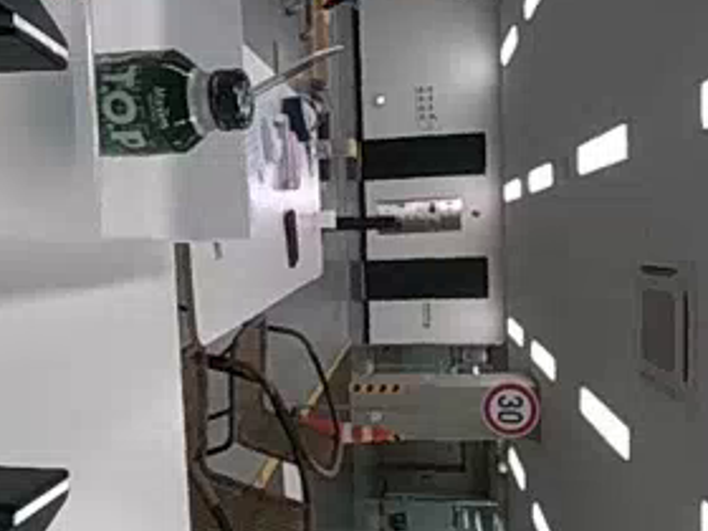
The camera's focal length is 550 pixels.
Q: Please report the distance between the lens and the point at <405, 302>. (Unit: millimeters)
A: 8769 mm
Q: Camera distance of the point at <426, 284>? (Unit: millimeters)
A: 8712 mm
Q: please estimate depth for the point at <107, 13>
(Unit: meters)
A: 0.438 m
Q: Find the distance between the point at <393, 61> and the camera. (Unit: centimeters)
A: 815.8 cm
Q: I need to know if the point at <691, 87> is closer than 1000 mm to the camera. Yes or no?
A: no
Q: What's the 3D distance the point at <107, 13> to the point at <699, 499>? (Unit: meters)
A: 4.014 m
